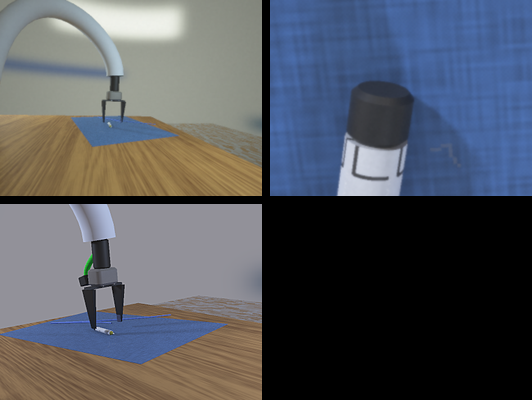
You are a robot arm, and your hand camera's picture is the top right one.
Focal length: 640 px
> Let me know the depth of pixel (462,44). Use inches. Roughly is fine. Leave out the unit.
4
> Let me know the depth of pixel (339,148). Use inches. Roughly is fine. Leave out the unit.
5
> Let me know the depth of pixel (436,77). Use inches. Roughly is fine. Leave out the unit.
4
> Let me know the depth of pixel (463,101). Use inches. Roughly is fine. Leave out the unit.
4
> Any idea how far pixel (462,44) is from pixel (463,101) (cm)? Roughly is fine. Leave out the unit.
1
